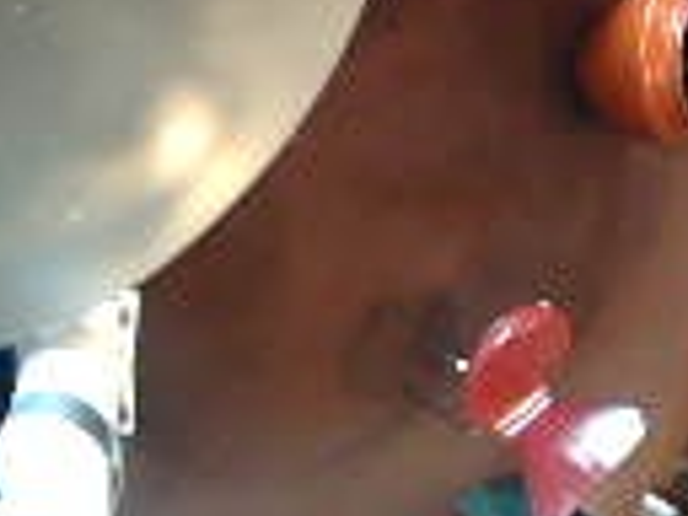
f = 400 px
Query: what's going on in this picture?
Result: a blurry view of a brown surface with a big pale curved thing at the upper left, a white piece below it, a shiny red and pink object at the lower right and something round and orange in the top right corner.
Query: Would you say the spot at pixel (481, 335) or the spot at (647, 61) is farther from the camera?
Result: the spot at pixel (481, 335)
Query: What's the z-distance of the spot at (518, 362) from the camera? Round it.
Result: about 120cm
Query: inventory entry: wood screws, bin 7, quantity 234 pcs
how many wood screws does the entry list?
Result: 234 pcs
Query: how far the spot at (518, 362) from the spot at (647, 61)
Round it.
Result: about 112cm
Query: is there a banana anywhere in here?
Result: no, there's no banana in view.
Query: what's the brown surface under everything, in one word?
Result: table
